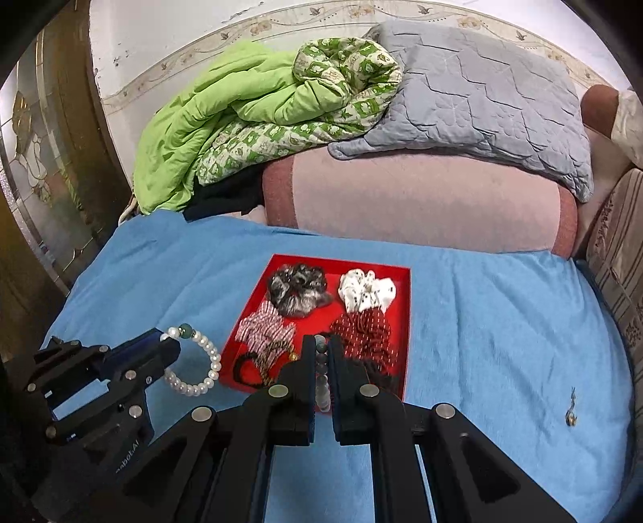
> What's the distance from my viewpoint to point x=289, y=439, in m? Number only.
0.067
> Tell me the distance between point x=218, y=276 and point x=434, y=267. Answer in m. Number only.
0.410
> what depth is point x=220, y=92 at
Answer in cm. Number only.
41.7
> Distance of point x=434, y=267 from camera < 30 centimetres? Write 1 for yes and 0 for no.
0
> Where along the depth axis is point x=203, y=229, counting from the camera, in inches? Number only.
21.9
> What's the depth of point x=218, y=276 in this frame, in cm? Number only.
45.3
